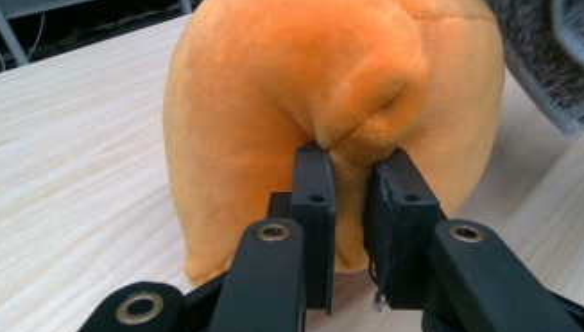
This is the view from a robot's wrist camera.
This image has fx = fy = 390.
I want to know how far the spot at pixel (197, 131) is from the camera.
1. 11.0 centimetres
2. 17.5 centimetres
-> 1
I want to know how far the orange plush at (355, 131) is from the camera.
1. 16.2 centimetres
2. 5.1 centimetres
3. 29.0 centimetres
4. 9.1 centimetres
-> 4
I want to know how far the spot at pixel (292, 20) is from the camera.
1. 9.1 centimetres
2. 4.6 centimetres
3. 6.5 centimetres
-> 1
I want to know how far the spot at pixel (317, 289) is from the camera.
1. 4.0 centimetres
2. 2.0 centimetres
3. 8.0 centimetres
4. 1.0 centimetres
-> 3
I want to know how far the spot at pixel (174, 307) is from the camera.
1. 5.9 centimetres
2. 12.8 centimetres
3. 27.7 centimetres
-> 1
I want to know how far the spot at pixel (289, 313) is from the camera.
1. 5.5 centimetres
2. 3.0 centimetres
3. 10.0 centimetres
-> 1
